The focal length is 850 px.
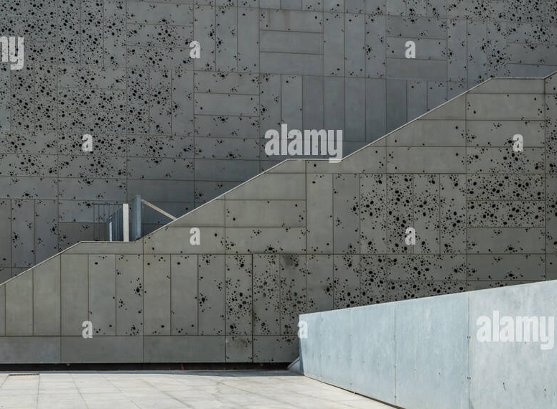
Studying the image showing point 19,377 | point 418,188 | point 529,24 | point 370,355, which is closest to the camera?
point 370,355

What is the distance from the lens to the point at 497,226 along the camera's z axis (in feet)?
64.6

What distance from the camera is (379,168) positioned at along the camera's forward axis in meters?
19.5

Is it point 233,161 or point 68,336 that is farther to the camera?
point 233,161

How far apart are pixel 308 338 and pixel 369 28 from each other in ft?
30.8

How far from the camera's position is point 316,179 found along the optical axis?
63.8ft

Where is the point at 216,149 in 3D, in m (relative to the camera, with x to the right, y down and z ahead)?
(-1.62, -1.44, 22.16)

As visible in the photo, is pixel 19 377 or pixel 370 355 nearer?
pixel 370 355

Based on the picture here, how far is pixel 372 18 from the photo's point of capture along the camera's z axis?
2280cm

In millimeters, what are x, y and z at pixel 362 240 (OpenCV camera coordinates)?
(1960, 840, 19613)

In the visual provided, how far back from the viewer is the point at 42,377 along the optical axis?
16.7 meters

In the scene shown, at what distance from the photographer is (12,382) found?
15480 mm

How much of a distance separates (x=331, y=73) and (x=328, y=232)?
5193mm

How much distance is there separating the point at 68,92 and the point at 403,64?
29.2 feet

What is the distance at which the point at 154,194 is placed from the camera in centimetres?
2189

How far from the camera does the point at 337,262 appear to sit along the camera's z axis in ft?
64.2

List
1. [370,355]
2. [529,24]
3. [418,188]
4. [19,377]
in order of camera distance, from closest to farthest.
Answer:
1. [370,355]
2. [19,377]
3. [418,188]
4. [529,24]

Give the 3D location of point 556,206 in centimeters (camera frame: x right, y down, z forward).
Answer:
(655, 4, 1975)

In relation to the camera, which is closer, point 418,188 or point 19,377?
point 19,377

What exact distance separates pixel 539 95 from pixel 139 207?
9.63 meters

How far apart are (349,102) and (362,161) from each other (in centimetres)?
358

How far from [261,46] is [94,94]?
4.51 metres

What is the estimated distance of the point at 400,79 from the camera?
23.0 metres
